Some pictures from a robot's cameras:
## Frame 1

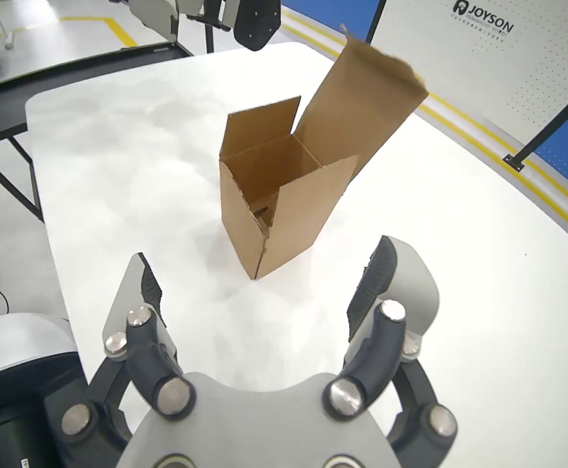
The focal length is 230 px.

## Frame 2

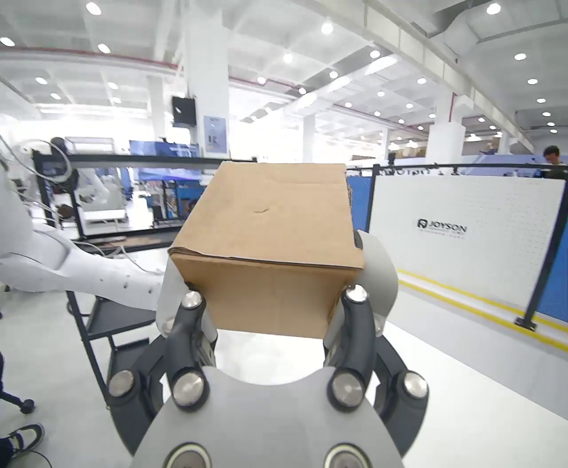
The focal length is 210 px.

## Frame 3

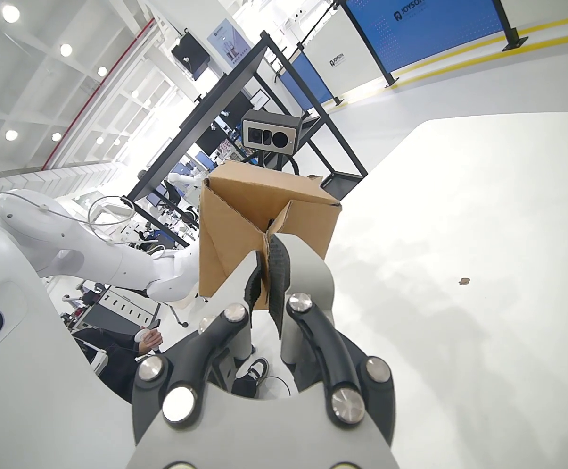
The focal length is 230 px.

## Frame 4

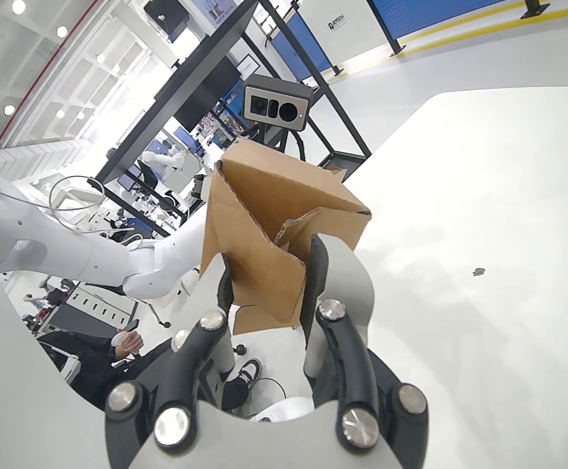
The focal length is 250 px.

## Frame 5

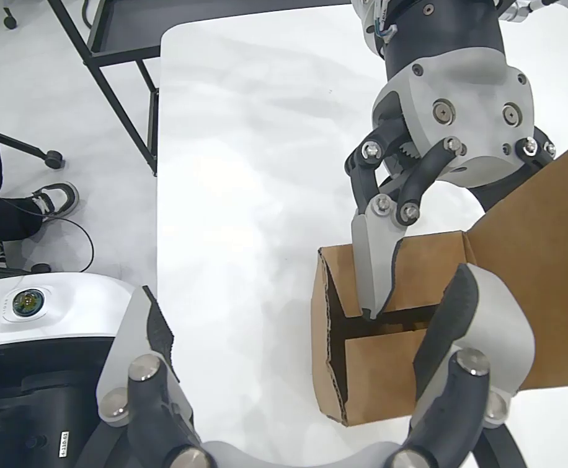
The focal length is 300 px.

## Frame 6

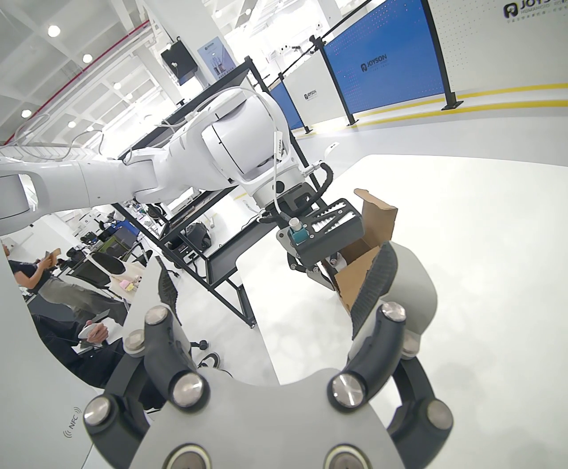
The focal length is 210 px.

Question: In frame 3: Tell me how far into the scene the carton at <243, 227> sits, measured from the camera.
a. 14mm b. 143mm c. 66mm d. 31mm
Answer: b

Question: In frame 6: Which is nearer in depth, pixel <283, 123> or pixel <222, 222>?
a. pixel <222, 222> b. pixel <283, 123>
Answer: b

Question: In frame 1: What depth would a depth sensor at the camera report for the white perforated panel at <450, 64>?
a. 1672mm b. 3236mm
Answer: a

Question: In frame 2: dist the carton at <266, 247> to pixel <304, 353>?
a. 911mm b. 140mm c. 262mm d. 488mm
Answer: d

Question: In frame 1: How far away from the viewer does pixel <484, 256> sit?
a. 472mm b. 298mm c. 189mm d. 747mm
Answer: b

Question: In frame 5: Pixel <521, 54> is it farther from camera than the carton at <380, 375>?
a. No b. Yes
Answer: b

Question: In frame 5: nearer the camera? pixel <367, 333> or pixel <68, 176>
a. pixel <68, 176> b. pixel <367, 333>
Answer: b

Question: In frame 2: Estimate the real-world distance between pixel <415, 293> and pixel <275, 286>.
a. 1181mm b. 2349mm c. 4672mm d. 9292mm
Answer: b

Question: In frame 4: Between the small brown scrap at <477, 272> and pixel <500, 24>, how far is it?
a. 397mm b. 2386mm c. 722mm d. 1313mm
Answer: b

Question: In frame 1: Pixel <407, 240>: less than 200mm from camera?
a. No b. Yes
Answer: a

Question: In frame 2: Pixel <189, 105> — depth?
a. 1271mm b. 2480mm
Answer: b

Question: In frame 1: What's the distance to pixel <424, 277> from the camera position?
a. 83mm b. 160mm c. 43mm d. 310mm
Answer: a

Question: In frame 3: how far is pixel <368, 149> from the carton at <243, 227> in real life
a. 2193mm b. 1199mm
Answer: a

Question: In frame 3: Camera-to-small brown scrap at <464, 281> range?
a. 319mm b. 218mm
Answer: a

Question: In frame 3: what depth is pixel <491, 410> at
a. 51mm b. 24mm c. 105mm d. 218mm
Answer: d

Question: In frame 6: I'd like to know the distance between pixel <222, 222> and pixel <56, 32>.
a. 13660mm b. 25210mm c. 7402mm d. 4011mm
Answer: d

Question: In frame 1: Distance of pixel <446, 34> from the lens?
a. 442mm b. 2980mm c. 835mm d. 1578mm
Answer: d

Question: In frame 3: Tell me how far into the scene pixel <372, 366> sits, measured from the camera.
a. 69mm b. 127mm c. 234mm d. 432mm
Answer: a

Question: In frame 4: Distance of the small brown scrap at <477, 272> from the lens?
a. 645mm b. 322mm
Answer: b

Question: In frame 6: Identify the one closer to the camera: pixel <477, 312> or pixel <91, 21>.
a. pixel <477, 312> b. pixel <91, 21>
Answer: a

